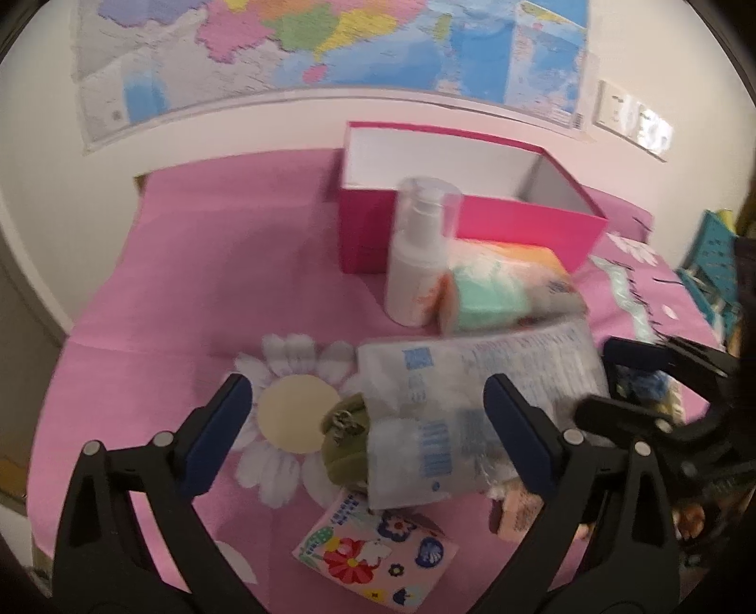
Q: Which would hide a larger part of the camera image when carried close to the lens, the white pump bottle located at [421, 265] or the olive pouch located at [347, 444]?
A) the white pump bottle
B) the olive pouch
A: A
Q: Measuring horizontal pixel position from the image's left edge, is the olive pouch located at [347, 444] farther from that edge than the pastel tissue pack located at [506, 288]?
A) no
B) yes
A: A
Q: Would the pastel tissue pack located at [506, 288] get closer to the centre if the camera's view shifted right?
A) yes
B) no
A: A
